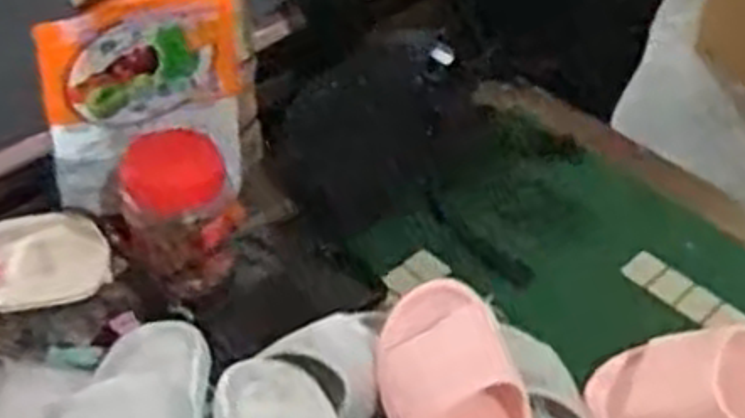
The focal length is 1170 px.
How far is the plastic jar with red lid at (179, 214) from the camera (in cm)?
102.6
